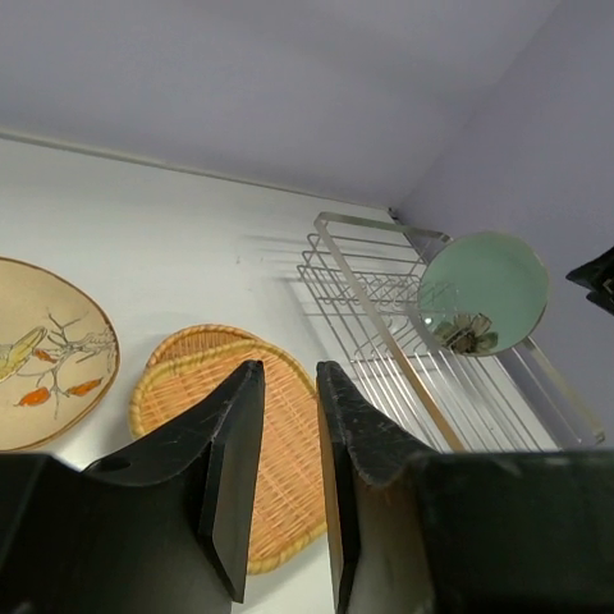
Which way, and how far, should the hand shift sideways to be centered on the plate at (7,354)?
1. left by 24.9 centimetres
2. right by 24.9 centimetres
1. left by 24.9 centimetres
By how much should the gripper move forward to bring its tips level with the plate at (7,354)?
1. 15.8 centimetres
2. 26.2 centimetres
1. 15.8 centimetres
